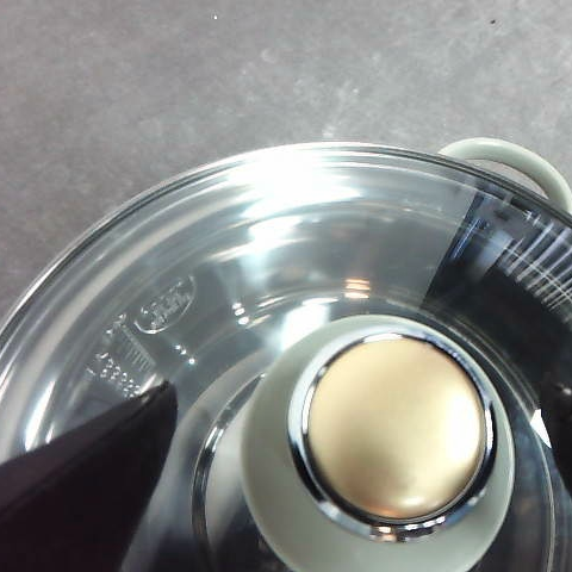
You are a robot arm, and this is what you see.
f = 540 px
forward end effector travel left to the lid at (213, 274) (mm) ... 76
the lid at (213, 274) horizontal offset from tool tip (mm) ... left: 54
